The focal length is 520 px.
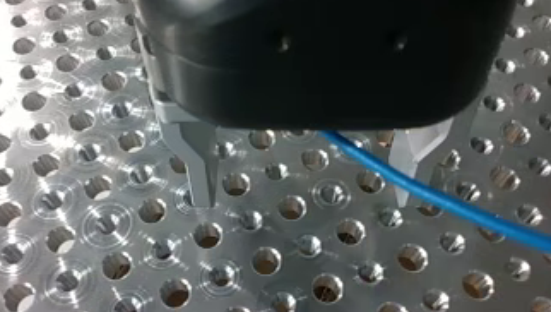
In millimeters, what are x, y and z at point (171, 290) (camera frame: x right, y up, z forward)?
(-32, -41, 158)

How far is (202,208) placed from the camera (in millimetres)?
167

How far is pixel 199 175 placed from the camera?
14.8 cm

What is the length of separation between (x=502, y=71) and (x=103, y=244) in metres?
0.158

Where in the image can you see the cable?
(481, 211)

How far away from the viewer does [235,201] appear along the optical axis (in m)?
0.169

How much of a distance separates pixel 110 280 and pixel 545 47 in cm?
18.3

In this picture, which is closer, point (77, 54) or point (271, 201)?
point (271, 201)

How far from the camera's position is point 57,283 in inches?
6.03

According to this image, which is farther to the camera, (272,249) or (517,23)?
(517,23)

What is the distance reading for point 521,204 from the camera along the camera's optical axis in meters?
0.171

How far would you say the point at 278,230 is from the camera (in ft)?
0.538

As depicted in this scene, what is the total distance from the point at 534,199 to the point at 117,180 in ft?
0.452

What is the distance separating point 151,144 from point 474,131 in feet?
0.374

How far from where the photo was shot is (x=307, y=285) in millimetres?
155

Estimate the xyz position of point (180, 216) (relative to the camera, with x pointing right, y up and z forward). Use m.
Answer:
(-0.030, -0.019, 0.166)

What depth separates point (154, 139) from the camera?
0.181m

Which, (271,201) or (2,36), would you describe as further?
(2,36)
